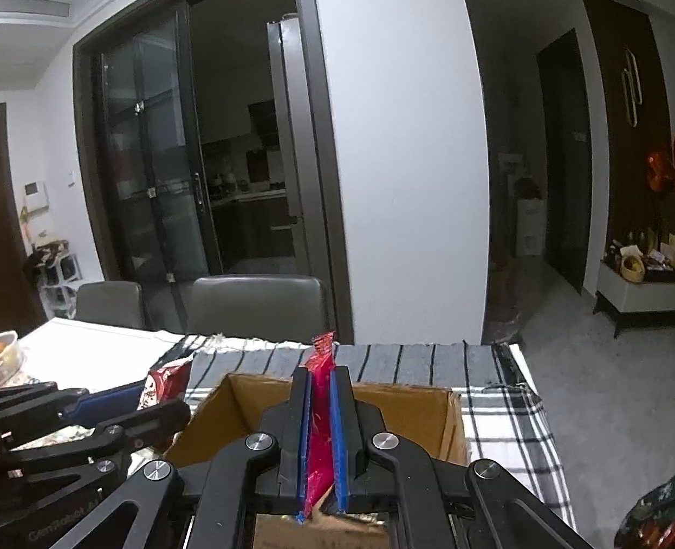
From this vantage point, how far off is the surface at (121, 251)? Answer: 1.82 m
what depth is the pink hawthorn snack packet located at (319, 422) at Answer: 0.12 m
Could you tell me how far apart the surface at (86, 115) and the pink hawthorn snack packet located at (319, 422) really are? Answer: 2.28 m
